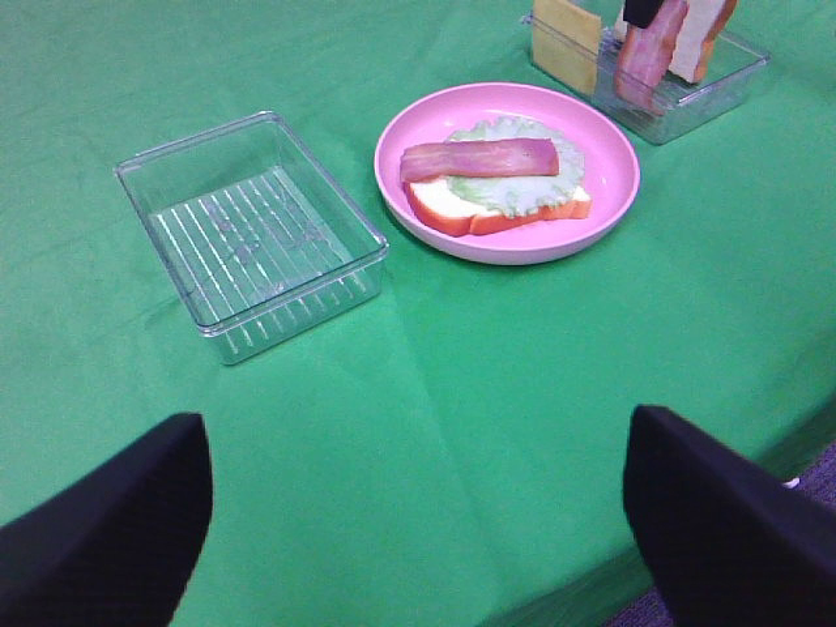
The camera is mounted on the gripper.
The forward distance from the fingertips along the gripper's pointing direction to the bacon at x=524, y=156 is 41.6 centimetres.
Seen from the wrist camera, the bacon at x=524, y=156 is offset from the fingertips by 9.3 centimetres to the right.
